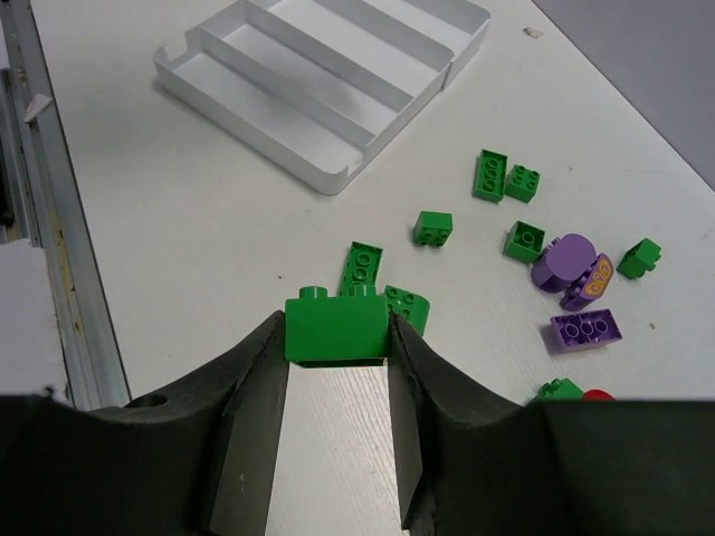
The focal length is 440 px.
what depth is the spot at pixel [192, 256] at
Measure in centimetres. Say it as you would aloud. -> forty-two centimetres
Looking at this photo, is the spot at pixel [169, 259] farther from the camera than the spot at pixel [292, 360]? -> yes
Please compute the straight-line distance between the spot at pixel [193, 350] and the spot at pixel [343, 227]. Measure in centimetres. Say it as you would aloud. -> nineteen centimetres
depth of the spot at pixel [149, 47]
Measure in centimetres. Say it as you would aloud. -> fifty-four centimetres
which is nearer, the spot at pixel [193, 350] or the spot at pixel [343, 227] -> the spot at pixel [193, 350]
Using depth, how far is the spot at pixel [149, 47] from the spot at pixel [292, 360]? Measure in centimetres. Say it as you would aloud. -> fifty-six centimetres
how far is the spot at pixel [169, 259] from the spot at pixel [3, 326] in real life
Measure in centimetres. Say it as you would aloud. -> fourteen centimetres
